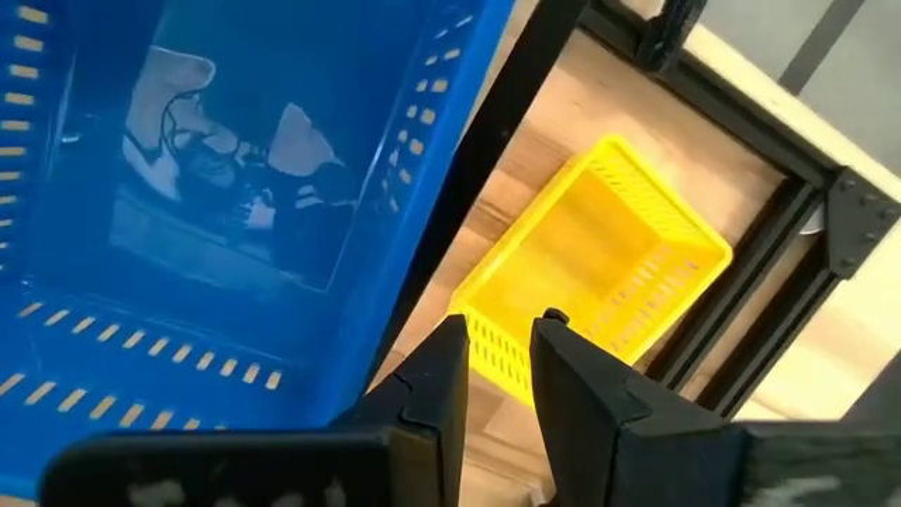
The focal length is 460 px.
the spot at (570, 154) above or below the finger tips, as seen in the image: above
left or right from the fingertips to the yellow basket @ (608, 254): right
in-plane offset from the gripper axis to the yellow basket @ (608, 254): right by 9.5 cm, down by 5.6 cm
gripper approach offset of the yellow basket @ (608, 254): 20.5 cm
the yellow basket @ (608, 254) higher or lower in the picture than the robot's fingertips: higher
